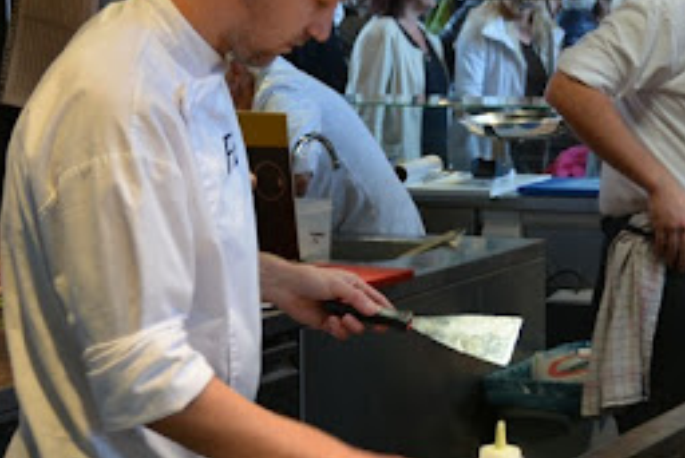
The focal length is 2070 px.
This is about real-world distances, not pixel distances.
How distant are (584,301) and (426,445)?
224 centimetres

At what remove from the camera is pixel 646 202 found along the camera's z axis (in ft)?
16.4

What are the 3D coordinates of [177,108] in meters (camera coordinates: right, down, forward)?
(-0.21, -0.16, 2.74)

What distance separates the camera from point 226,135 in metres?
2.92

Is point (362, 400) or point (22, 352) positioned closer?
point (22, 352)

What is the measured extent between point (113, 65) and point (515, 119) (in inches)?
212

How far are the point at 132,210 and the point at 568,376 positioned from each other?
2.91 metres

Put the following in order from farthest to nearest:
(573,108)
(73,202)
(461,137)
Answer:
(461,137) → (573,108) → (73,202)

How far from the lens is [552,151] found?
9.48 metres

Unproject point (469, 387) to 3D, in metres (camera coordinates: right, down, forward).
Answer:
(0.35, 0.44, 5.77)

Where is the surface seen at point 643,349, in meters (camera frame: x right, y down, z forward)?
(0.73, 0.29, 4.96)

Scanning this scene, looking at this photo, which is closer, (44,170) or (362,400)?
(44,170)

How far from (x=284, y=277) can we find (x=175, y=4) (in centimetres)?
59

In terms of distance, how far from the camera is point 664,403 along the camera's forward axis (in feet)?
16.3

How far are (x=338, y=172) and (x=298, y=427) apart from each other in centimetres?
376

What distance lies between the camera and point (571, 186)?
27.3ft

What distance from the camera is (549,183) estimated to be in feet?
27.9

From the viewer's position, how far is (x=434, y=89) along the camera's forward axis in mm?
10974

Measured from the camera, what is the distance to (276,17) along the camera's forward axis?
282 centimetres

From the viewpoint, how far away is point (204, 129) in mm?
2826

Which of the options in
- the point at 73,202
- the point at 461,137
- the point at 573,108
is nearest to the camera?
the point at 73,202

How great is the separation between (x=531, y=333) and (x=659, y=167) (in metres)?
1.69

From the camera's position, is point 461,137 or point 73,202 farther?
point 461,137
